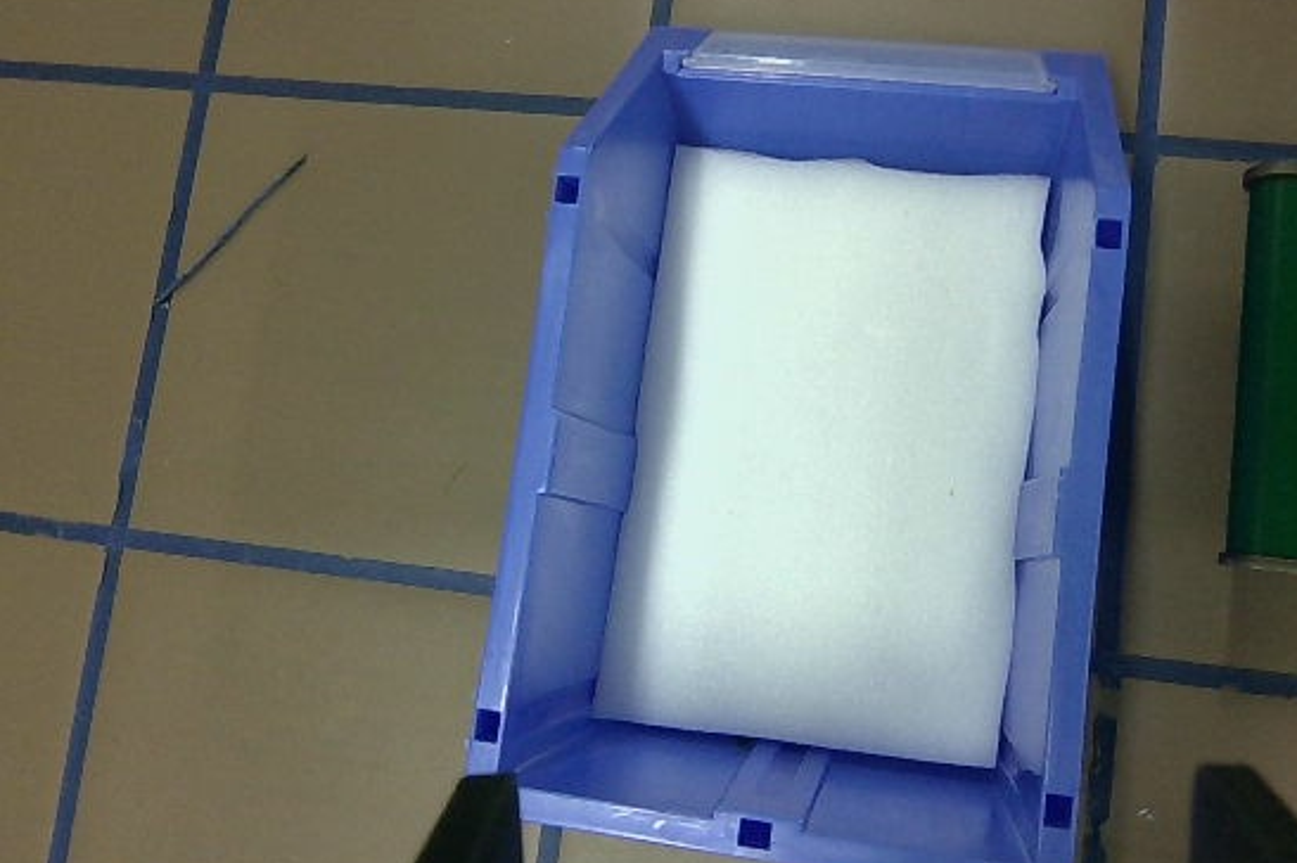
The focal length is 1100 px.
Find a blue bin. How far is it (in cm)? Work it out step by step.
Location: (989, 833)
Opposite edges: (527, 399), (1101, 486)
Size in pixels = √((1101 - 527)² + (486 - 399)²) = 581 px
Physical size ≈ 19.9 cm
Depth = focal length × physical size / size in pixels = 1100 × 19.9 / 581 = 37.7 cm
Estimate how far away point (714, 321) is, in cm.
49.4
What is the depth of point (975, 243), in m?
0.486
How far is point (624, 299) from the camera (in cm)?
45.9
